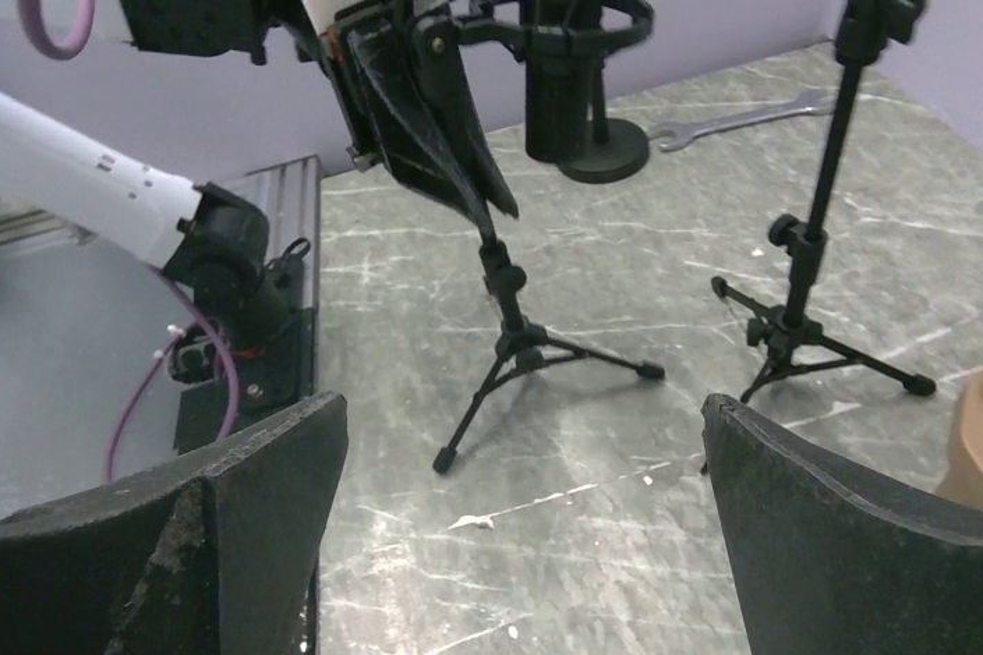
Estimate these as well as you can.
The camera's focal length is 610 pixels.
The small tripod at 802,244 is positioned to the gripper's right.
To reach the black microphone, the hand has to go right.
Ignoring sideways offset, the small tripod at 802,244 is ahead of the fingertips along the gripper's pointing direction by 198 millimeters.
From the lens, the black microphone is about 315 millimeters away.
